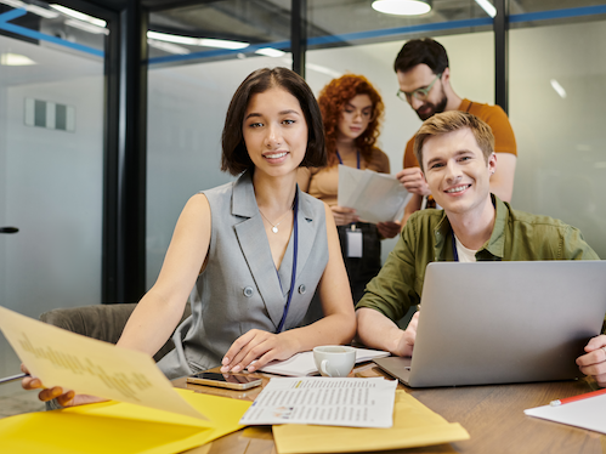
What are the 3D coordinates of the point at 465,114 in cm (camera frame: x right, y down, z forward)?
(49, -34, 175)

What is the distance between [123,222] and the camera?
419 cm

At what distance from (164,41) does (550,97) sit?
2.61m

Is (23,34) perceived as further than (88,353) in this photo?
Yes

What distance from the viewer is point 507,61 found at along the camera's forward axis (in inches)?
126

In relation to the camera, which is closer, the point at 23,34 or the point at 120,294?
the point at 23,34

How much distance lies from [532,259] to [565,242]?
0.10 metres

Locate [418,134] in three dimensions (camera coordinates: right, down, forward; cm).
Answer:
(36, -29, 182)

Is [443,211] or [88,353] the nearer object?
[88,353]

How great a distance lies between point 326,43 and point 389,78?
1.70 ft

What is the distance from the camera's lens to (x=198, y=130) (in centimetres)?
408

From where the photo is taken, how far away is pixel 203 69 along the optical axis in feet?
13.3

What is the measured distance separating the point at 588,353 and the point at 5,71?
11.2ft

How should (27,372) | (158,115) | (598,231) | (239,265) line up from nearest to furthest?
(27,372) → (239,265) → (598,231) → (158,115)

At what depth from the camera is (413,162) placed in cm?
320

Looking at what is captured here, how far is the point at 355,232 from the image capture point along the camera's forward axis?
9.78 ft

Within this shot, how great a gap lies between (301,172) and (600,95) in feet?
5.20

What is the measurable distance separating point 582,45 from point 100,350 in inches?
121

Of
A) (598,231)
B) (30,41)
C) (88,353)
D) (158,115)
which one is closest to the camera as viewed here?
(88,353)

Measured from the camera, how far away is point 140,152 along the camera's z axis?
167 inches

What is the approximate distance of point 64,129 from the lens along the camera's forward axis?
378cm

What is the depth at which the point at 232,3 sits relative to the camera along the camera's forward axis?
395 centimetres

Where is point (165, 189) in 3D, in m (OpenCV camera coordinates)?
(-0.97, -0.26, 4.18)
